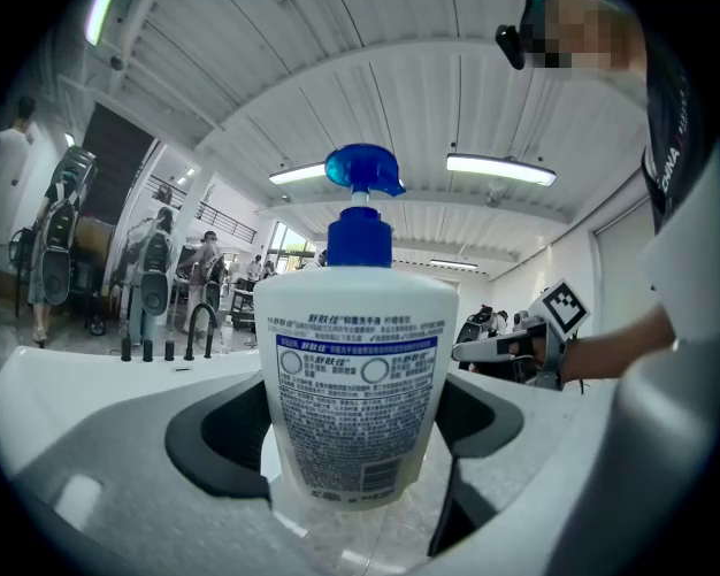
Query: Is the surface at (461, 244) more distant from the camera than 6.4 metres? (yes/no)
Result: no
Query: Camera-to-surface at (454, 201) range? Reply in plain English.
Result: The surface at (454, 201) lies at roughly 2.18 metres from the camera.
Query: Am I right that the surface at (410, 221) is closer to the camera than the surface at (496, 154), or not? (yes/no)
Result: no
Query: What's the camera depth reading for the surface at (259, 169)? Reply in plain English.
Result: The surface at (259, 169) has a depth from the camera of 2.42 metres.
Query: How far off is the surface at (484, 158) from whoever took this picture? Reply in plain English.
Result: In camera coordinates, the surface at (484, 158) has a depth of 1.23 metres.
Query: If I drew a straight line from the surface at (261, 240) to the surface at (496, 154), how long would it be? Reply in plain English.
Result: distance from the surface at (261, 240) to the surface at (496, 154) is roughly 8.72 metres
